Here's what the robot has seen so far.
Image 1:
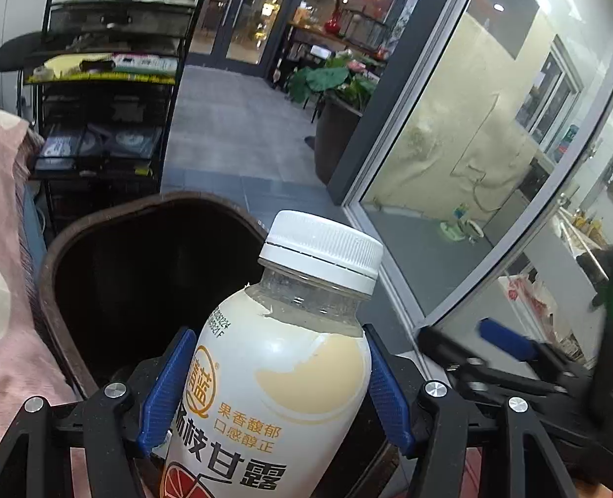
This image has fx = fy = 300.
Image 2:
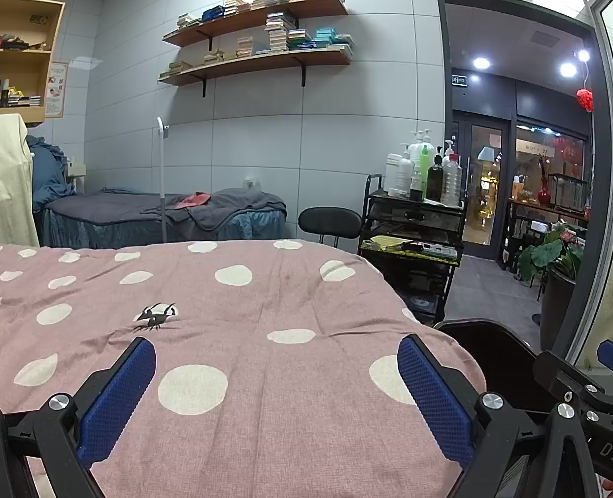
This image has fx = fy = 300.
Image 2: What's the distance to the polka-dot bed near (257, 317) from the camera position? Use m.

0.47

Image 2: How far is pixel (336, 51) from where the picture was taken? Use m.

1.18

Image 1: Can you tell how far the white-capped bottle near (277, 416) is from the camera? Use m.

0.07

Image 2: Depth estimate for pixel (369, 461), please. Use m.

0.17

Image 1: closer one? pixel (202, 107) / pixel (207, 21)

pixel (202, 107)

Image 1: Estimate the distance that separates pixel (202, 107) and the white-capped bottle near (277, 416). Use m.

2.79

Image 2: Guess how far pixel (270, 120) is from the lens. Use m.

1.57

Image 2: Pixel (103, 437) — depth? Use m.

0.06

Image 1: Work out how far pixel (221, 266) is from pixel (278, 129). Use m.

2.49

